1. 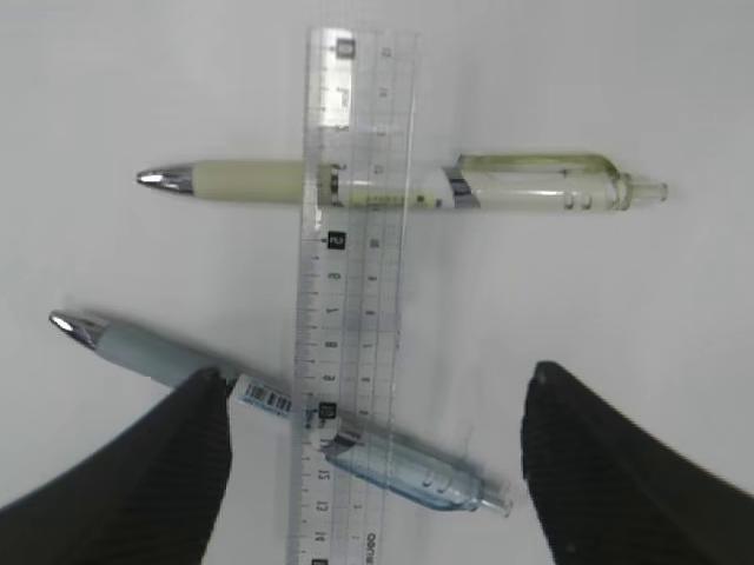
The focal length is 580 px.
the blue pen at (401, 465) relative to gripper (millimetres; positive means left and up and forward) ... -9, -57, +35
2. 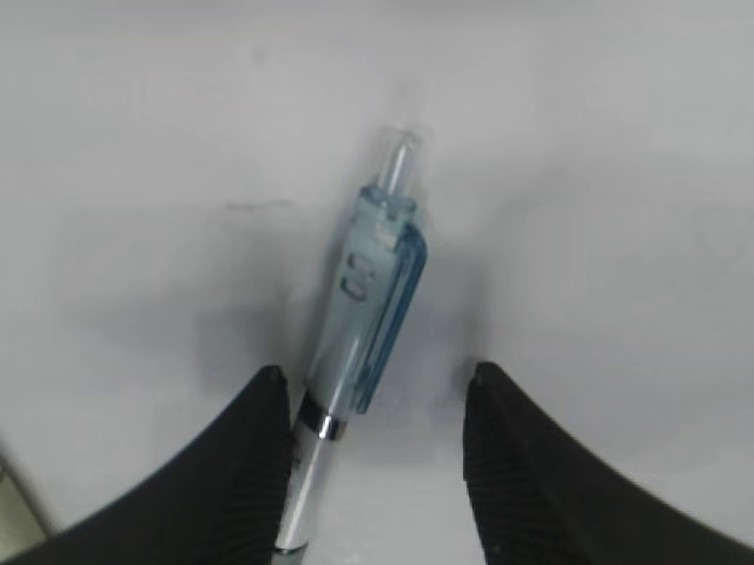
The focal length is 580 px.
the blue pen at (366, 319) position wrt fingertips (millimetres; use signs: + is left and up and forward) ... +1, +18, -4
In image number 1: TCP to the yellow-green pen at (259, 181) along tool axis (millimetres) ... 57
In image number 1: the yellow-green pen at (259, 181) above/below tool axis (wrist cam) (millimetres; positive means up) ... +27
